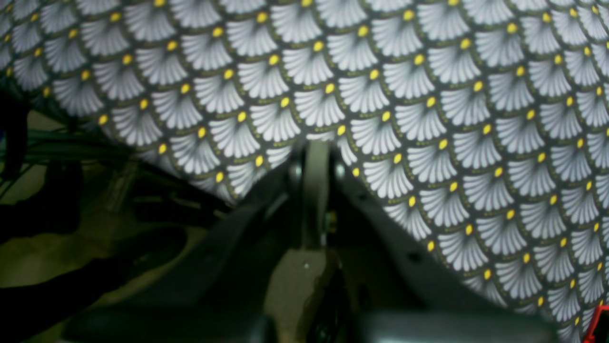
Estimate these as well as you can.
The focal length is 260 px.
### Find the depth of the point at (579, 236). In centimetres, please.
15.8

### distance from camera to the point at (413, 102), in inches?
6.1

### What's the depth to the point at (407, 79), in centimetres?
15.6

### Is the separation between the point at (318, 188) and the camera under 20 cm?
Yep

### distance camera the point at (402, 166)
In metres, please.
0.158

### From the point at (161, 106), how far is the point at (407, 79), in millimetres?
151

